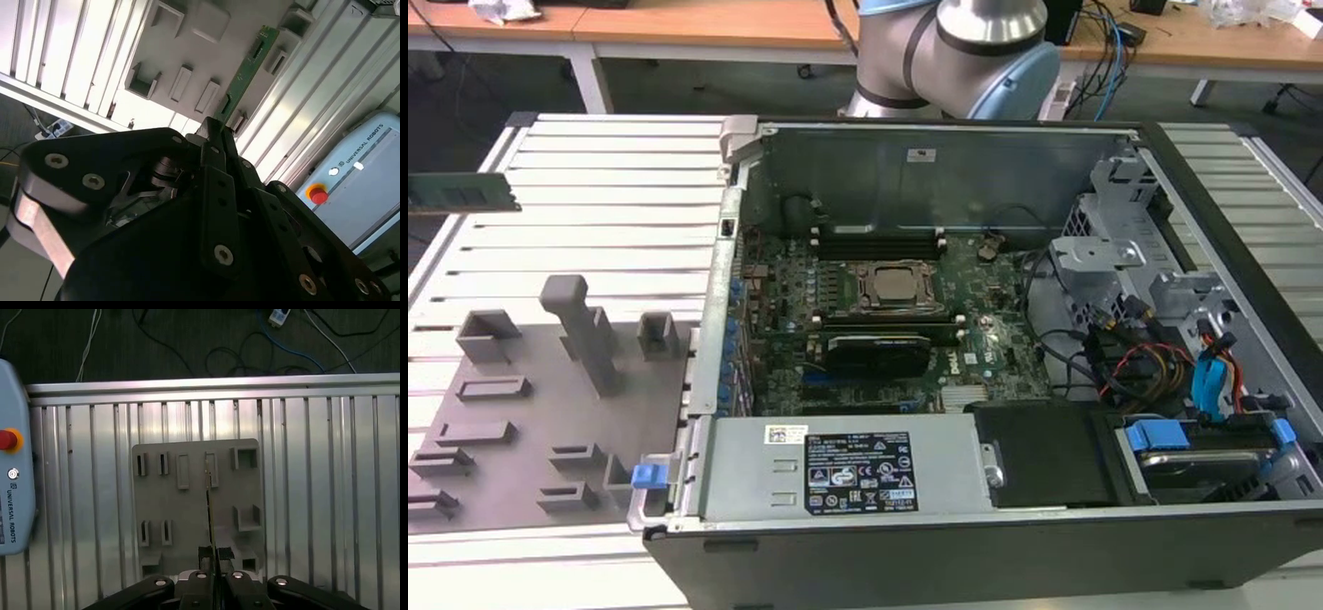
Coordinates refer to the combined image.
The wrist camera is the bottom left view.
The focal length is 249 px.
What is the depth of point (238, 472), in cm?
40.7
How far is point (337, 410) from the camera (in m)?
0.417
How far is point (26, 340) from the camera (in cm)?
125.0
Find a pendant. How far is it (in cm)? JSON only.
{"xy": [14, 491], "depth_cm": 36.9}
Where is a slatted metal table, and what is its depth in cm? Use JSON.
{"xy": [318, 497], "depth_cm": 41.7}
